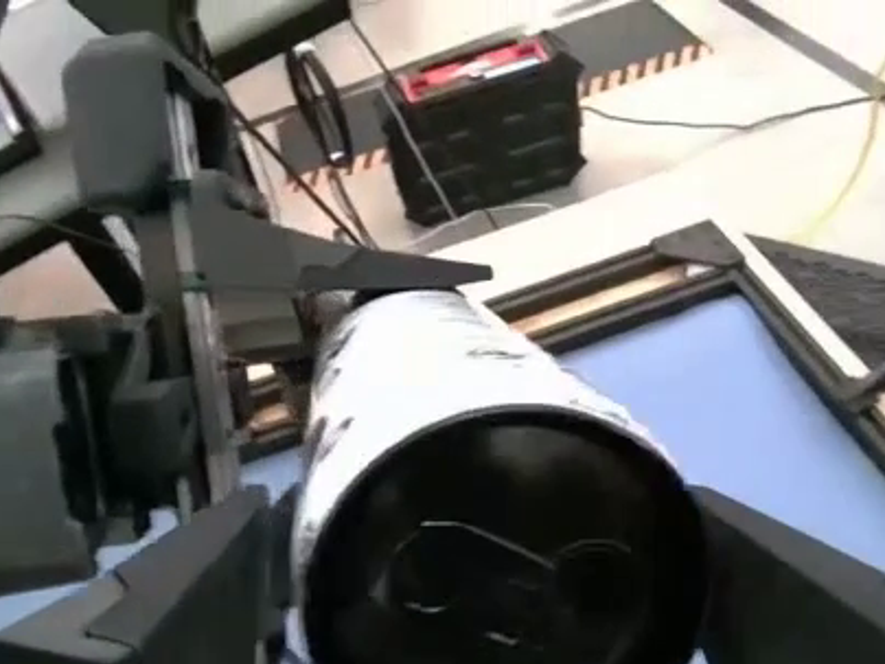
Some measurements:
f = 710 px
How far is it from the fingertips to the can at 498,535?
~1.3 centimetres
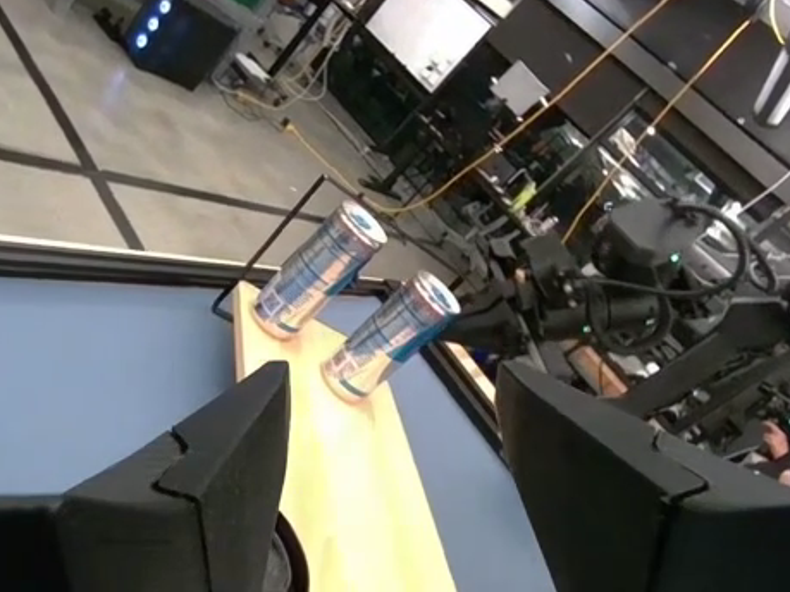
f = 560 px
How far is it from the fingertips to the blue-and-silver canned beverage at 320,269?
~36.0 centimetres
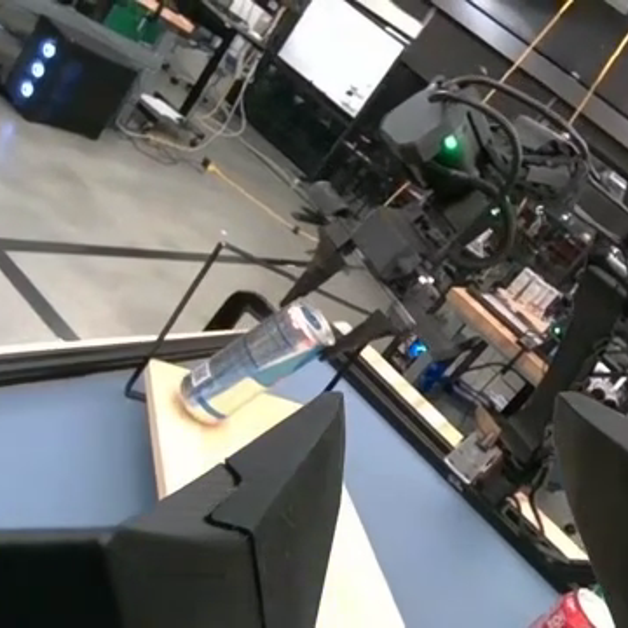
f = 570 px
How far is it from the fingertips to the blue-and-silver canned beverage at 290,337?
~36.3 centimetres
